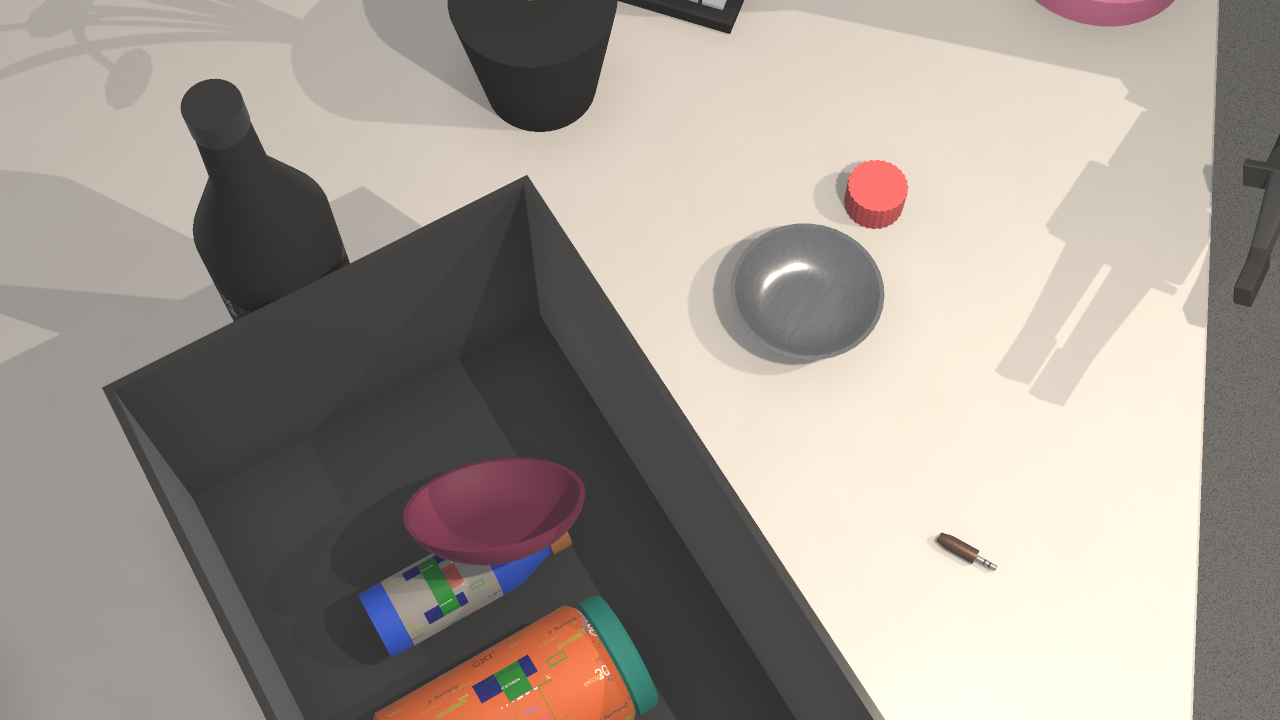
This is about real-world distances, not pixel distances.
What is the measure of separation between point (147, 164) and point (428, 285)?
0.951 ft

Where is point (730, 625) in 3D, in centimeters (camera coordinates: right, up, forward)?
(5.5, -16.1, 97.6)

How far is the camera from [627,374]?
0.91 metres

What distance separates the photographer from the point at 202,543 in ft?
2.95

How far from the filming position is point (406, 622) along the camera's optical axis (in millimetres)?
937

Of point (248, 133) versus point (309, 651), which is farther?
point (309, 651)

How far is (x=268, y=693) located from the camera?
2.662 feet

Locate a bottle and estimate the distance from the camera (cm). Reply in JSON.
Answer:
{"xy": [442, 594], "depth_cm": 94.2}

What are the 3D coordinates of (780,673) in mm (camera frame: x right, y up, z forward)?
(81, -181, 929)

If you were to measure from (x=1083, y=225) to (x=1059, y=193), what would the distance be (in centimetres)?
2.9

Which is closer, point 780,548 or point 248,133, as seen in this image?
point 248,133

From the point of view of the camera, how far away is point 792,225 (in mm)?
1065

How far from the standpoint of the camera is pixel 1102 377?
1049 millimetres

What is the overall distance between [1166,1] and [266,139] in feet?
2.13

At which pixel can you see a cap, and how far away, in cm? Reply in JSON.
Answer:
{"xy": [875, 194], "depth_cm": 108.0}

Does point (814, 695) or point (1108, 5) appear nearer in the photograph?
point (814, 695)

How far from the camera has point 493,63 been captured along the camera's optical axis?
103.7 cm

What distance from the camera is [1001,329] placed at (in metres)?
1.06

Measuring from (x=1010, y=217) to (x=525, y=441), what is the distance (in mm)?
366
